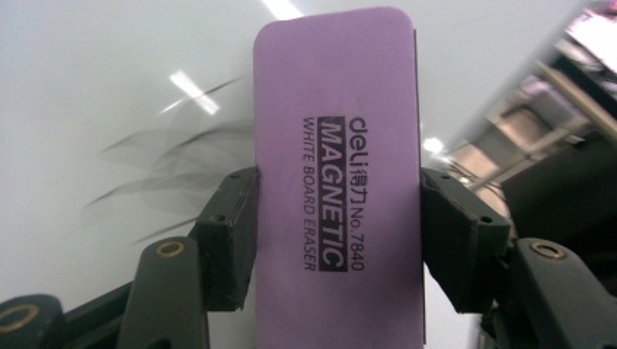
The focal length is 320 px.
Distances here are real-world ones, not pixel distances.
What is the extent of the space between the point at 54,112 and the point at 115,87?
2.9cm

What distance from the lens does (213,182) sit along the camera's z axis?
0.132 m

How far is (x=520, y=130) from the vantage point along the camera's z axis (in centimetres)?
261.8

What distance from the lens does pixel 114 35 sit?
0.434ft

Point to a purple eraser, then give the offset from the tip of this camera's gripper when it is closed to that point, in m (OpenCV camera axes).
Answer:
(338,182), offset (-0.001, -0.004, -0.026)

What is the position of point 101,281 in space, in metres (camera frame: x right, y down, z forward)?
(-0.089, 0.046, 0.135)

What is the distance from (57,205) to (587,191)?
5.474 ft

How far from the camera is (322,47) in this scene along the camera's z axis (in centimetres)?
8.8

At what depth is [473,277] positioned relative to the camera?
0.226 feet

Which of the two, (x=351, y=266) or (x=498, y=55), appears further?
(x=498, y=55)

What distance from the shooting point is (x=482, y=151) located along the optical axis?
159.7 cm

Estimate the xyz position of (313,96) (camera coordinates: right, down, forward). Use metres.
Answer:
(0.002, -0.022, 0.089)

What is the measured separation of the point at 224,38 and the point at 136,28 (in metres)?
0.038

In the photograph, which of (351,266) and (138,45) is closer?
(351,266)

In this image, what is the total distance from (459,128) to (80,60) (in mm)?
159

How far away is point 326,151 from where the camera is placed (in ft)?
0.288

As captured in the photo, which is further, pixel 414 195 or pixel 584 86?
pixel 584 86

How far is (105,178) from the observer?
134 mm
